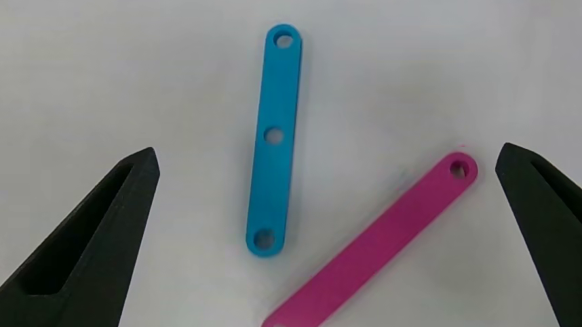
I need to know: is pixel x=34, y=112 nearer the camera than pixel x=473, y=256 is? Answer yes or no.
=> No
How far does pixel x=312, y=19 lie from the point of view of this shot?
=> 24 cm
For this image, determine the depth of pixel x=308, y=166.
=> 22 cm
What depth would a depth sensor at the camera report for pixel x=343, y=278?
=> 20 cm
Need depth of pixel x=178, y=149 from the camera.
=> 22 cm
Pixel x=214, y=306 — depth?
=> 20 cm
